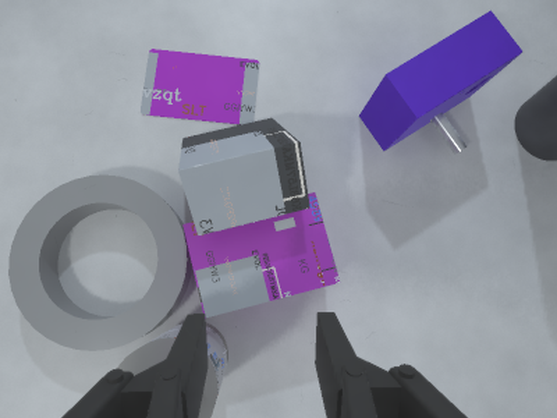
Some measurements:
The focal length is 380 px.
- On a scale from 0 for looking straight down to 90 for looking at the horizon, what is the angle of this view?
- 12 deg
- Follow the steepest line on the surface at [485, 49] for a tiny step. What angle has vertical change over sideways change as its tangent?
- 0 deg
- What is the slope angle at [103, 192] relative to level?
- 0 deg
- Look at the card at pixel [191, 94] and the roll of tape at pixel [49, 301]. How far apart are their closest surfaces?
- 5 centimeters
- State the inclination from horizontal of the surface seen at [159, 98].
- 0 deg
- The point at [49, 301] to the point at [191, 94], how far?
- 18 centimeters
